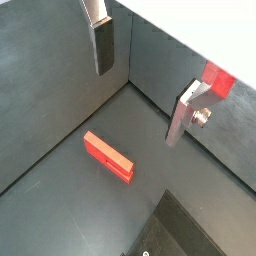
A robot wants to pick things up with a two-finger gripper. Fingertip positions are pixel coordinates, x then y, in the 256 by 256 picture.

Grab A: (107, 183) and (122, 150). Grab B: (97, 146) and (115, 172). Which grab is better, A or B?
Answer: A

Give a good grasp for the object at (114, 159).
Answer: [[109, 182], [110, 143]]

